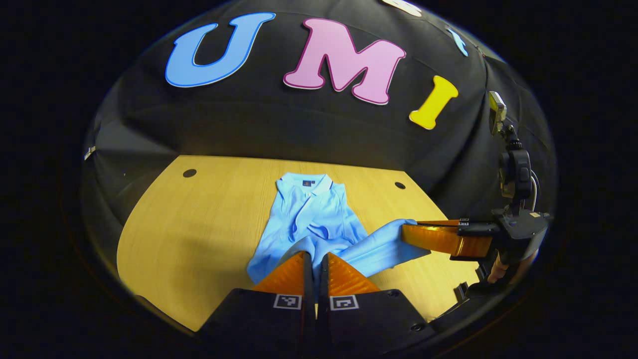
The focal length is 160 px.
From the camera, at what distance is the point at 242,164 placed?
1.739 ft

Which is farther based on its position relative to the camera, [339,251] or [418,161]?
[418,161]

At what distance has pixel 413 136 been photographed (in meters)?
0.56

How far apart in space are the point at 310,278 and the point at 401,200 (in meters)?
0.54

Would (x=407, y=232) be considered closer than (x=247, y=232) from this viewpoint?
Yes

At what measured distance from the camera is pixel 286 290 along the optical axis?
7.5 cm

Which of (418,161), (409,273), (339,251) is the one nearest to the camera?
(339,251)

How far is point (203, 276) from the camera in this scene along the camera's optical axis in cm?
19.0

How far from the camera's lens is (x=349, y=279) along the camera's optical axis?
8.9cm

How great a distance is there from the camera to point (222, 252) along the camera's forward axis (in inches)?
9.91

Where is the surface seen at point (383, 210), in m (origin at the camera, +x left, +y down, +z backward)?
(-0.204, 0.098, -0.463)

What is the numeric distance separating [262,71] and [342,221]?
1.649 ft

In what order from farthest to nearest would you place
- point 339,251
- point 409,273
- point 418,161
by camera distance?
point 418,161 > point 409,273 > point 339,251

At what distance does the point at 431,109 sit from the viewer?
46.0 centimetres

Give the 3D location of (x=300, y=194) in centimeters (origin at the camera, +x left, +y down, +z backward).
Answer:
(4.7, 3.6, -42.9)

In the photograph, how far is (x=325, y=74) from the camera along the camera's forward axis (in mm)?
349

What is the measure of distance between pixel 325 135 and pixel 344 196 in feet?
0.79

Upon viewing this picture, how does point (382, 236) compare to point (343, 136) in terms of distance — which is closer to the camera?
point (382, 236)

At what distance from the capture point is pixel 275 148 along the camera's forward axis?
0.54 meters

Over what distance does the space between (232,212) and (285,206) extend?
13.7cm

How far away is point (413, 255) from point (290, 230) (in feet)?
0.83

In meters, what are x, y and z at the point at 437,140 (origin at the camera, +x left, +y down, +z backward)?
(-0.571, -0.232, -0.583)

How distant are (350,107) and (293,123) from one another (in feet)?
0.63
